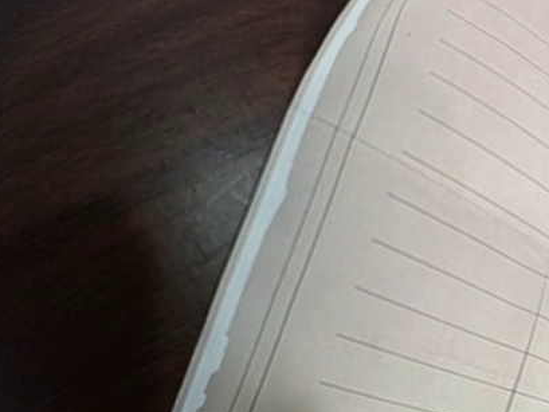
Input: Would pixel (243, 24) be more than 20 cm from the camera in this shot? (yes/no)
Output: No
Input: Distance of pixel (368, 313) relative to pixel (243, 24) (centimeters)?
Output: About 7.6 cm
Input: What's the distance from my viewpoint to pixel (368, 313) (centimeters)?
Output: About 10.4 cm
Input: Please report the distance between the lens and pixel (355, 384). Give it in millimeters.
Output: About 101 mm
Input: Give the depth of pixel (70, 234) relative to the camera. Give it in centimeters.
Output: About 9.0 cm
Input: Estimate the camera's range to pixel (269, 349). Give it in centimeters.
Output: About 9.7 cm
